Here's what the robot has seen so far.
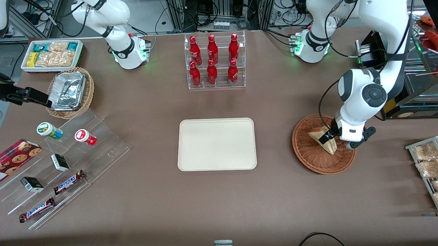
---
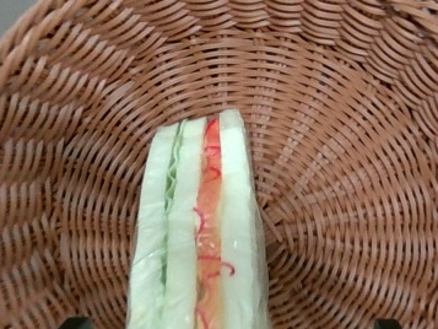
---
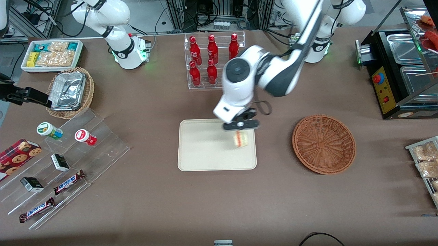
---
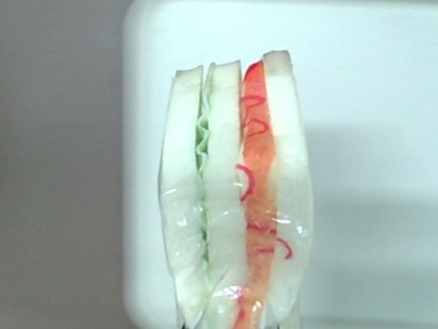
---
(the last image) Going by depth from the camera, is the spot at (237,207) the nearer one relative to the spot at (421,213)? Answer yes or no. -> yes
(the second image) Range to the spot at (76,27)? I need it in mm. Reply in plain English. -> The depth is 230 millimetres.
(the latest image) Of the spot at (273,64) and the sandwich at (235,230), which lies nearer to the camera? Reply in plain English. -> Going with the sandwich at (235,230).
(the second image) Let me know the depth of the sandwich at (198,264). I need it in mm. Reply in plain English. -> Close to 189 millimetres.
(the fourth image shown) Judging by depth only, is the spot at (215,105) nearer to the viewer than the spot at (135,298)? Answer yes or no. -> yes
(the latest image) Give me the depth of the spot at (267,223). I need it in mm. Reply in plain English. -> About 133 millimetres.
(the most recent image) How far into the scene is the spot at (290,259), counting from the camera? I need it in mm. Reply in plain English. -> Somewhere near 133 millimetres.
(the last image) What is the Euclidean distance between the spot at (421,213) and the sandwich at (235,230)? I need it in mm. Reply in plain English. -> Looks like 259 millimetres.
